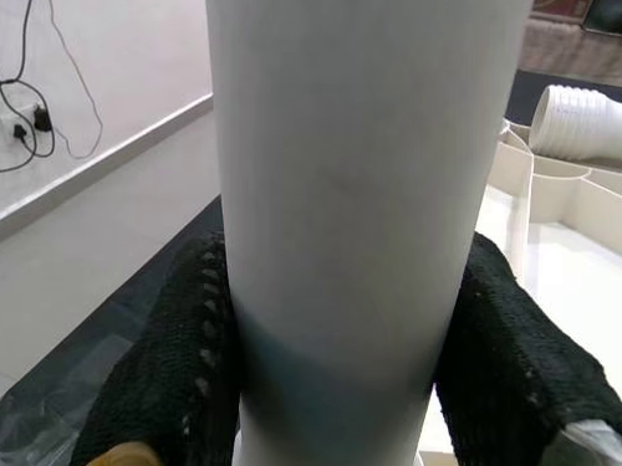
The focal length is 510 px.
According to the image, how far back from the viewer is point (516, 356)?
0.205 feet

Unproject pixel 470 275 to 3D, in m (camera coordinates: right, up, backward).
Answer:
(0.024, -0.006, -0.076)

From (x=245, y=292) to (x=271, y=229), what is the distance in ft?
0.042

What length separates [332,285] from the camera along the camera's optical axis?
61 mm

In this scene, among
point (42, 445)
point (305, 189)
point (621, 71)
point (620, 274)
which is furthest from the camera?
point (621, 71)

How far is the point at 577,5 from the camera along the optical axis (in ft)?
2.905

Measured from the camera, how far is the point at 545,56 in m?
0.924

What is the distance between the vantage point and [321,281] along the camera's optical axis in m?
0.061

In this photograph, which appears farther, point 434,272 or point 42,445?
point 42,445

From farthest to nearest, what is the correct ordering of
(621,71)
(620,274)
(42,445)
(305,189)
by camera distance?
(621,71)
(620,274)
(42,445)
(305,189)

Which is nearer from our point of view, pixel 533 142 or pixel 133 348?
pixel 133 348

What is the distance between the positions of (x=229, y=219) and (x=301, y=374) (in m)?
0.024

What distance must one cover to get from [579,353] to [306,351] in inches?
1.32

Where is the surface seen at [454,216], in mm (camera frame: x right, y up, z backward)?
(17, 2, -61)

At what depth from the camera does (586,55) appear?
88.8 centimetres

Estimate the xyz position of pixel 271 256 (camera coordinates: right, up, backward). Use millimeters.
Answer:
(-5, -3, -62)

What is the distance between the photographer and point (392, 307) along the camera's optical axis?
0.209 ft

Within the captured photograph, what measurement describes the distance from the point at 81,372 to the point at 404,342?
0.224 metres

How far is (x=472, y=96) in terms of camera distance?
0.182 feet

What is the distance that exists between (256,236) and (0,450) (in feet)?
0.732

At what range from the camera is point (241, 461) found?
9.5 cm

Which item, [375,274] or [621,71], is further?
[621,71]
